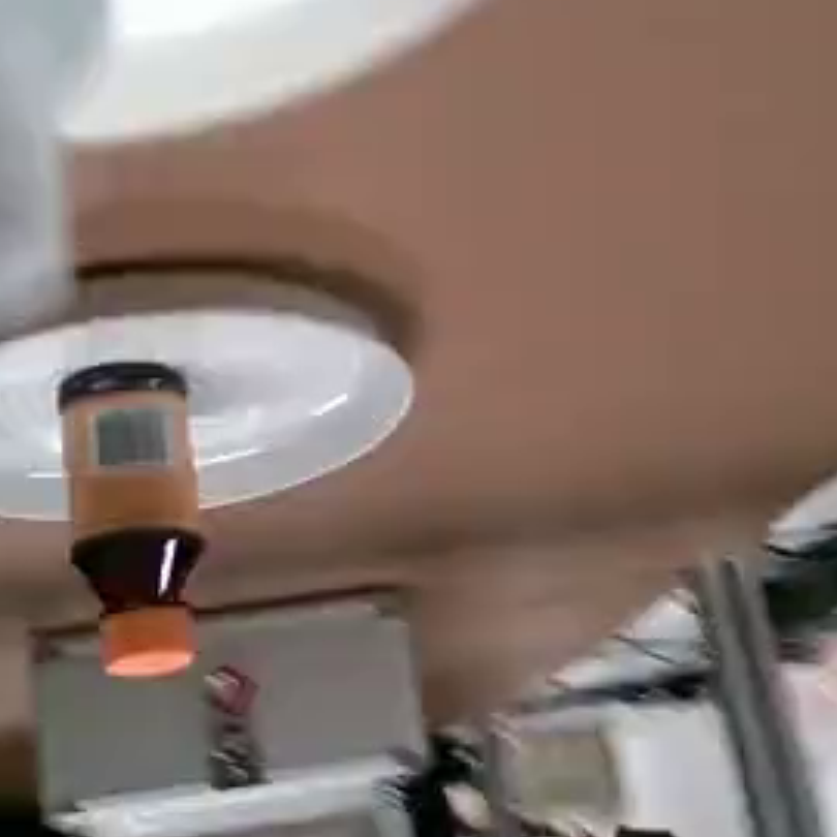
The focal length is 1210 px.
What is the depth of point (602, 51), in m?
0.289
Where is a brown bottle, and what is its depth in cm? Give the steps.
Pixel: (125, 416)
Edge pixels: (121, 362), (148, 674)
Span in the image = √((148 - 121)² + (674 - 362)²) = 313 px
Physical span ≈ 10.3 cm
Depth = focal length × physical span / span in the image = 1210 × 10.3 / 313 = 39.8 cm
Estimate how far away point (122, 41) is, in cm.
24.1
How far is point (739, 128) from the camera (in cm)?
33.2
